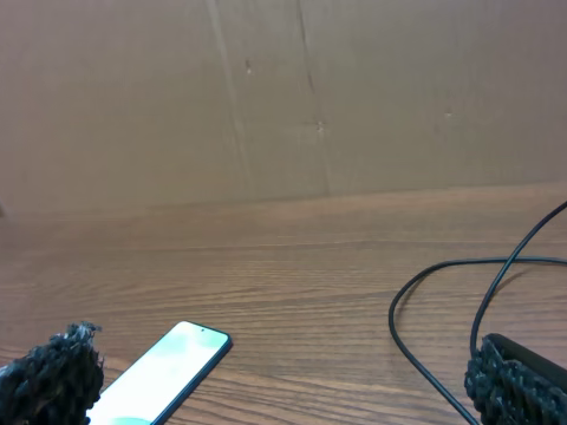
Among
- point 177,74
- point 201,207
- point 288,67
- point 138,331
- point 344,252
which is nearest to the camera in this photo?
point 138,331

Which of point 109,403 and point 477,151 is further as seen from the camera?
point 477,151

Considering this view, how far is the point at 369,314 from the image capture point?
1.220ft

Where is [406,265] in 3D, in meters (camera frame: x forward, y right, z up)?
(0.430, 0.140, -0.059)

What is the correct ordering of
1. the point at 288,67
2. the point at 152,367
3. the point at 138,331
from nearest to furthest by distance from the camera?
the point at 152,367 < the point at 138,331 < the point at 288,67

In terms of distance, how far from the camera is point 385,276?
41.8 centimetres

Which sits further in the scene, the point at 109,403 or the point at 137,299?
the point at 137,299

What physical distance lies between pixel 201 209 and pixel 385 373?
49.3cm

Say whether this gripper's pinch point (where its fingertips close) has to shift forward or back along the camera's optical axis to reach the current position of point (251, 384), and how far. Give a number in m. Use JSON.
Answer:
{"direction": "forward", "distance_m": 0.233}

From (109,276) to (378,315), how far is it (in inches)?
15.36

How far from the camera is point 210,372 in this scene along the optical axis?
34.9 centimetres

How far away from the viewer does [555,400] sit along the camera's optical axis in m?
0.07

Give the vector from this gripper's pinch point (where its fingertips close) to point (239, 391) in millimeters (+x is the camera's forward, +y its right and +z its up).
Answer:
(228, -39, -116)

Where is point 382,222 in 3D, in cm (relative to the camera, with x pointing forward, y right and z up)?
(53.0, 13.7, -1.4)

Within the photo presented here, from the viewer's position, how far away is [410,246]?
18.22 inches

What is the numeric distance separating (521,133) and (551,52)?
0.11 metres

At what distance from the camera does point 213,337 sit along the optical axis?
377 mm

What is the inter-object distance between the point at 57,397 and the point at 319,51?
56.6 centimetres

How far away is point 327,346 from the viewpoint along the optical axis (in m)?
0.35

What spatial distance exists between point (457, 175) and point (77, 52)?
68.9 cm

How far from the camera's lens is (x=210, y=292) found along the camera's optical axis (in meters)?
0.47

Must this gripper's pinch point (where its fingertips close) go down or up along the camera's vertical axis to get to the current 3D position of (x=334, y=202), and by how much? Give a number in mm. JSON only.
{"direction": "up", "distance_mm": 51}

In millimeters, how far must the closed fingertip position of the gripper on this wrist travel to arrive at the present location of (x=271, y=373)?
260

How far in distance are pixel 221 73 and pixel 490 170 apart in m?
0.44

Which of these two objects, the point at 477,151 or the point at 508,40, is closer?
the point at 508,40

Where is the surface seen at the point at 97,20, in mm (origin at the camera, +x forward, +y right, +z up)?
(659, -318, 329)

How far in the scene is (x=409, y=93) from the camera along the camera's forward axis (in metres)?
0.55
